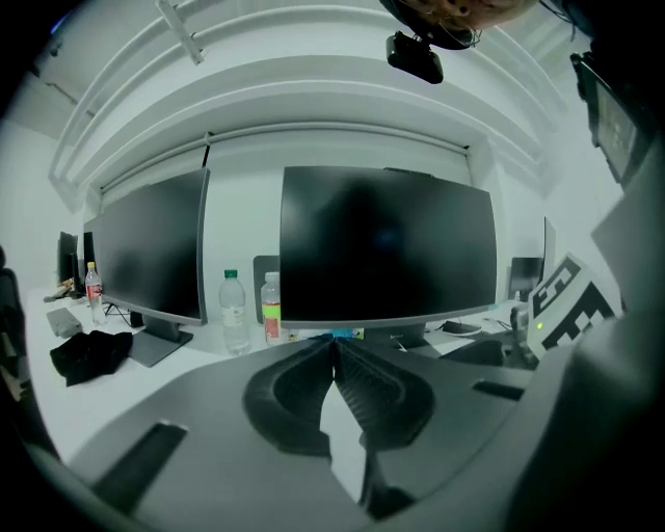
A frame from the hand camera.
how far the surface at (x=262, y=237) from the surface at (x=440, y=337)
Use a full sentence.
The 3D distance between the surface at (x=262, y=237) and the surface at (x=440, y=337) comes to 83.9 cm.
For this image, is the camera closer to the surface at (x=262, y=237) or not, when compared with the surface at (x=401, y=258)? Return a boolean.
False
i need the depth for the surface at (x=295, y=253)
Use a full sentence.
The camera is separated from the surface at (x=295, y=253) by 27.6 cm.
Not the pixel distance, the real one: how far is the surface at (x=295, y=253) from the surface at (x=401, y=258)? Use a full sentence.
Measured in 3D, the distance from the surface at (x=295, y=253) to the surface at (x=401, y=258) is 19.8 cm.
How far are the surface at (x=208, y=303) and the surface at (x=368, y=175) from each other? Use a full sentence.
Measured point to point, the surface at (x=208, y=303) and the surface at (x=368, y=175) are 95.6 cm apart.
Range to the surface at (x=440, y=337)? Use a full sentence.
Looking through the camera, the surface at (x=440, y=337) is about 40.5 cm away.
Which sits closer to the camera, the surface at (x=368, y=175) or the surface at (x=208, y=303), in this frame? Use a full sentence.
In this photo, of the surface at (x=368, y=175) and the surface at (x=208, y=303), the one closer to the camera is the surface at (x=368, y=175).
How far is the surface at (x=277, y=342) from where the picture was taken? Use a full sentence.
The estimated depth of the surface at (x=277, y=342) from the camera is 36.8 cm.
